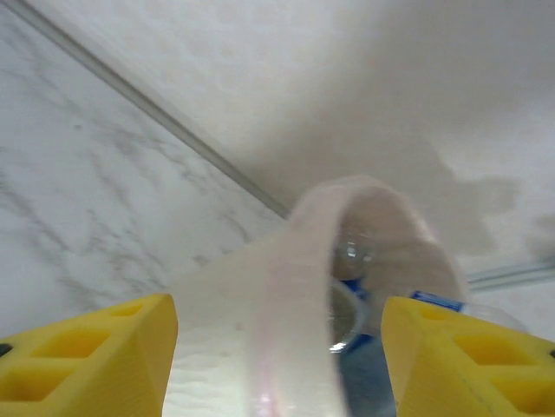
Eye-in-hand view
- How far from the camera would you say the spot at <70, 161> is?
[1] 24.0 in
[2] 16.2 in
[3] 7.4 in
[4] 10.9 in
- 2
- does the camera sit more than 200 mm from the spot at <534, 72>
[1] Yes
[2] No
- 1
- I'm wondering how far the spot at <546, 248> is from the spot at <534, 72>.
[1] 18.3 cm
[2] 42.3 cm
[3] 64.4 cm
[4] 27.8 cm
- 2
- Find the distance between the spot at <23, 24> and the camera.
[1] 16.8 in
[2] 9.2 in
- 1
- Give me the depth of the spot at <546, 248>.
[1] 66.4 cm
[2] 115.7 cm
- 1
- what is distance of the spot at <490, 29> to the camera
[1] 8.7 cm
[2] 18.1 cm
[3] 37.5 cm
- 3
